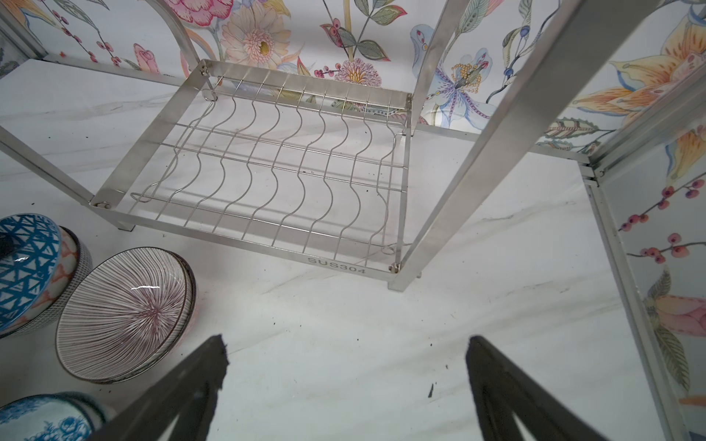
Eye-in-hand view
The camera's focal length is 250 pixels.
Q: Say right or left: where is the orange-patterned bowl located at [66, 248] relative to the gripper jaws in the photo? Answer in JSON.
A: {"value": "left"}
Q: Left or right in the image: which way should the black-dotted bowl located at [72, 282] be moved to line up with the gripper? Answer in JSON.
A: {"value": "right"}
